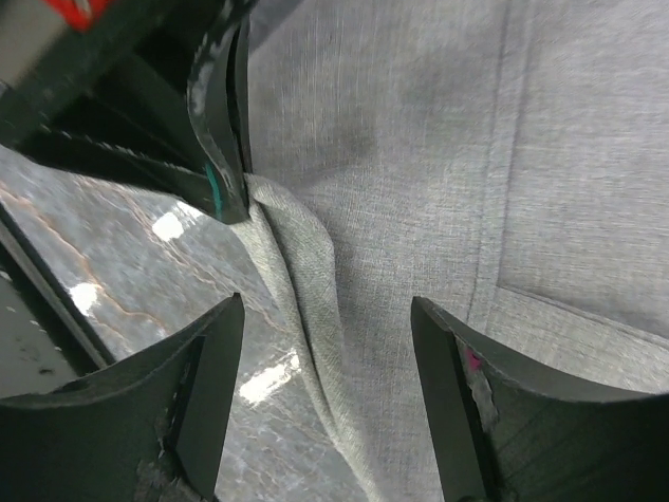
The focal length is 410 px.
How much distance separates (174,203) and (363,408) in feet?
0.446

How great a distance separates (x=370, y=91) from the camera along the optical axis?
0.610ft

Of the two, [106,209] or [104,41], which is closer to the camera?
[104,41]

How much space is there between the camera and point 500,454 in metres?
0.074

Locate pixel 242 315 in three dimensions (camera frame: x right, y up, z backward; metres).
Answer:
(-0.034, -0.024, -0.154)

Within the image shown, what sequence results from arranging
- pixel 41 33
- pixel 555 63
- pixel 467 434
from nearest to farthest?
pixel 41 33 < pixel 467 434 < pixel 555 63

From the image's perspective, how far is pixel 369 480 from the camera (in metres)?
0.196

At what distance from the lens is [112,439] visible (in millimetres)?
61

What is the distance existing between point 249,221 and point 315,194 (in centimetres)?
3.9

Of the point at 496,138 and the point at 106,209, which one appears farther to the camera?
the point at 106,209

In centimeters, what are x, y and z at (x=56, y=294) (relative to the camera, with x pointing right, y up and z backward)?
(-14.8, -2.3, -21.8)

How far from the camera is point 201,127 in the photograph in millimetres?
102

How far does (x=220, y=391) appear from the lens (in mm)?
119

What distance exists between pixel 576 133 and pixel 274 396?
7.34 inches

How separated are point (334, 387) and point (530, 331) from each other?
9.3 centimetres

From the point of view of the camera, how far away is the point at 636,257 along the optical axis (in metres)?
0.181

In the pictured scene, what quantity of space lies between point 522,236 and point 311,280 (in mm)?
97

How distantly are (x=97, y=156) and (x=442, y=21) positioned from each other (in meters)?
0.149

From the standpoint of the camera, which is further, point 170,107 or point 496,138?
point 496,138

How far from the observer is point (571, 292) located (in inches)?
7.32

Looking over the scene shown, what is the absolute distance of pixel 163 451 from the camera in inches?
3.15

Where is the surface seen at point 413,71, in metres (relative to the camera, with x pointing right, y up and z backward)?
(0.035, 0.080, -0.183)

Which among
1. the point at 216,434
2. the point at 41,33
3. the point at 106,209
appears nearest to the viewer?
the point at 41,33
